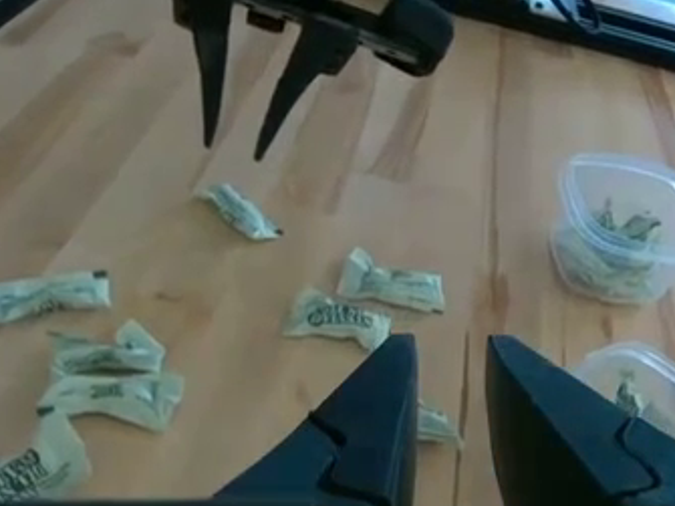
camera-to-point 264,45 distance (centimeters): 53.9
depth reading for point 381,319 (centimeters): 34.3
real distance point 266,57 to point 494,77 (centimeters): 19.4
